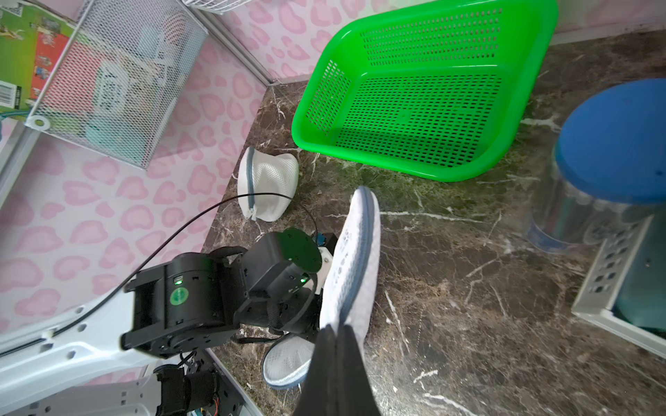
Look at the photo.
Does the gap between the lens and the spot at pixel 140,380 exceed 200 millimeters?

Yes

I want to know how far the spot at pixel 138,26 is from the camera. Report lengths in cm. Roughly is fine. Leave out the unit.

49

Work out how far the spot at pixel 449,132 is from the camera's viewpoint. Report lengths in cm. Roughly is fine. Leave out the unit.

40

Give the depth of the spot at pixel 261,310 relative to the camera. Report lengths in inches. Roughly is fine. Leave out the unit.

10

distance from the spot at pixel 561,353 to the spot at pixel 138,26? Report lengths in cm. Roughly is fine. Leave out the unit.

88

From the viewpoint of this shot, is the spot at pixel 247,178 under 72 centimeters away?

Yes

